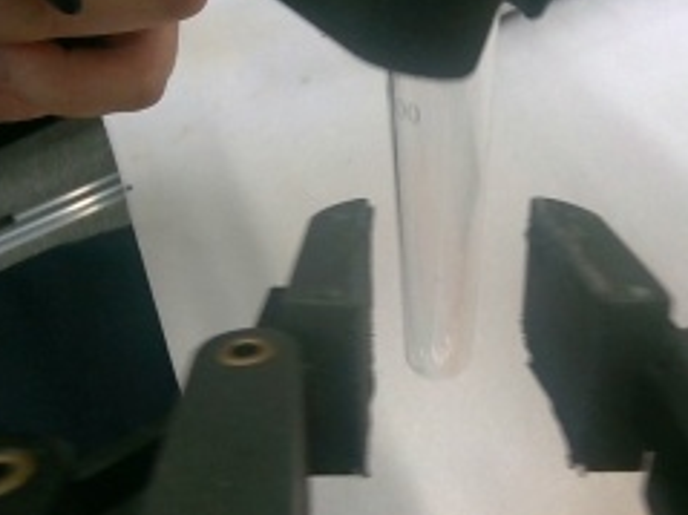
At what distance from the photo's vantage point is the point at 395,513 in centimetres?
19.5

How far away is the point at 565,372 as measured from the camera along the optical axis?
0.082 meters

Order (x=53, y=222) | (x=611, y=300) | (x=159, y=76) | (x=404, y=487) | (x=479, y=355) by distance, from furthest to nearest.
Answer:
(x=53, y=222) > (x=479, y=355) > (x=404, y=487) > (x=159, y=76) > (x=611, y=300)

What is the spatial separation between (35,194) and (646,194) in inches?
52.14

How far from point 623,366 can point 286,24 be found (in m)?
0.336

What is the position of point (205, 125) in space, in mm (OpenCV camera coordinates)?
(-70, -68, 329)

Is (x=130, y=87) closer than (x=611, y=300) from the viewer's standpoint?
No

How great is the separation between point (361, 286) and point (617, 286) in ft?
0.107

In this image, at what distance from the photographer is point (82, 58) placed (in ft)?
0.514

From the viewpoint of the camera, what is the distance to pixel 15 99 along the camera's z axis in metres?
0.174

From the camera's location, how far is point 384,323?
0.773ft

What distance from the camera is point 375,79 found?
1.054 ft

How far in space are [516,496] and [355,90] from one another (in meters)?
0.211

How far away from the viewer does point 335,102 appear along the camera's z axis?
1.041ft

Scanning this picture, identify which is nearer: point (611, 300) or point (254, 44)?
point (611, 300)

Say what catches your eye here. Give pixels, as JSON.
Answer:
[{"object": "tube", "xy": [438, 231]}]

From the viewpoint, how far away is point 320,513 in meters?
0.200

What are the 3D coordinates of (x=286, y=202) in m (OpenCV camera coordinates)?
(-0.025, -0.024, 0.284)
